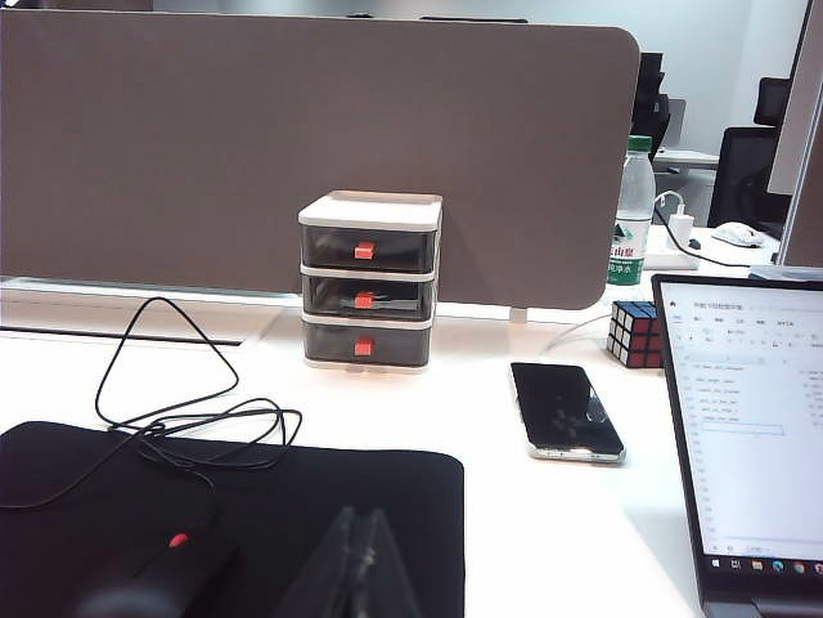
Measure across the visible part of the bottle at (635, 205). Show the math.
Physical size ≈ 20.9 cm
Edges: (623, 285), (646, 136)
Size in pixels = sqrt((646 - 623)^2 + (285 - 136)^2) = 151 px
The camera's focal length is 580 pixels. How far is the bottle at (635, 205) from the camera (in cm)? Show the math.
Distance = focal length * physical size / size in pixels = 580 * 20.9 / 151 = 80.3 cm
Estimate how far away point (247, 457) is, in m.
0.433
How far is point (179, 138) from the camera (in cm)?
68.9
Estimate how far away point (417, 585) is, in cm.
32.5
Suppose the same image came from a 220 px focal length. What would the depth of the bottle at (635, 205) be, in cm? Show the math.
Distance = focal length * physical size / size in pixels = 220 * 20.9 / 151 = 30.5 cm
